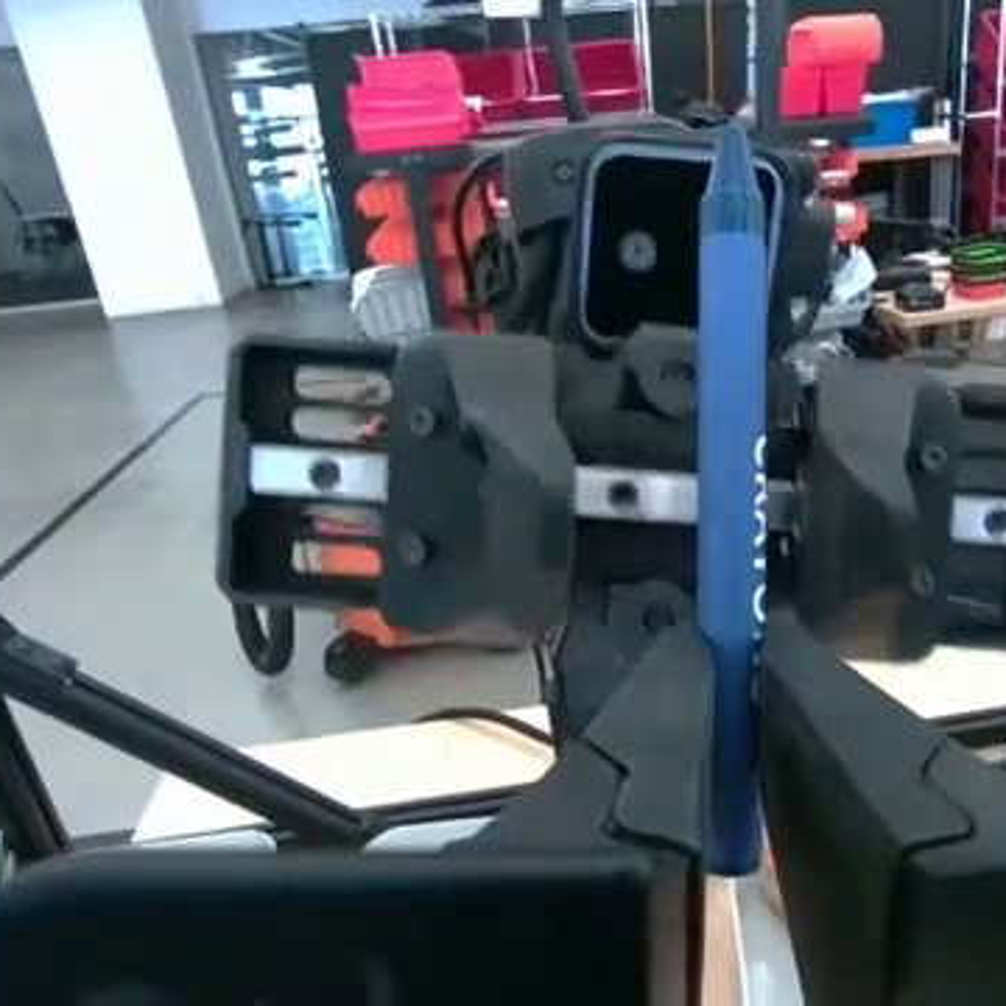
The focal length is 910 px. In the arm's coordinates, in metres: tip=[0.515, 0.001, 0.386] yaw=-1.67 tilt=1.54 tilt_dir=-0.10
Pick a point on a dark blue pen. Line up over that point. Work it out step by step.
Dark blue pen: pixel (733, 476)
Where the gripper would land: (726, 661)
Error right in the picture: about 0.002 m
Error up in the picture: about -0.004 m
Picture right, in the arm's axes = (cos(yaw), sin(yaw)) = (cos(-1.67), sin(-1.67)) = (-0.099, -0.995)
Picture up, in the arm's axes = (-sin(yaw), cos(yaw)) = (0.995, -0.099)
Move = error right * picture right + error up * picture up = 0.002 * (-0.099, -0.995) + (-0.004) * (0.995, -0.099) = (-0.004, -0.002) m
Goal = tip + move = (0.515, 0.001) + (-0.004, -0.002) = (0.511, -0.001) m
Length of the move = sqrt((-0.004)^2 + (-0.002)^2) = 0.004 m
Lined up before moving (within 0.02 m)? 0.004 < 0.02, so yes
